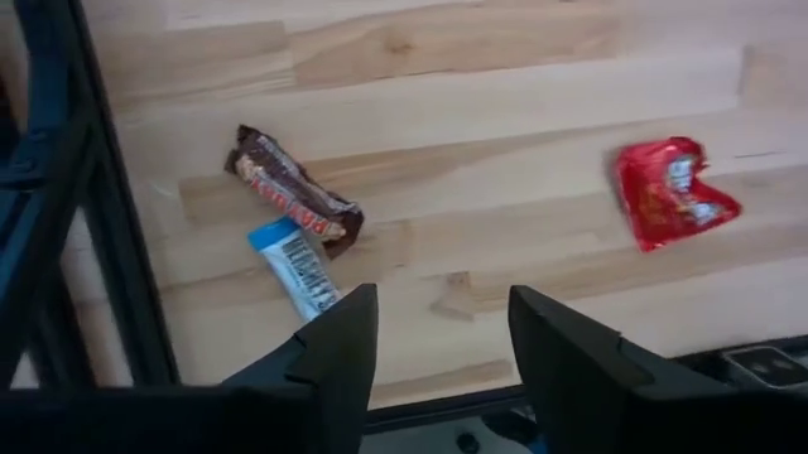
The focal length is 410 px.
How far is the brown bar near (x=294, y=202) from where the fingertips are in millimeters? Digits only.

168

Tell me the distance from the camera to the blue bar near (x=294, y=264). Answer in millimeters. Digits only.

272

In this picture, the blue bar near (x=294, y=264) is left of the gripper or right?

left

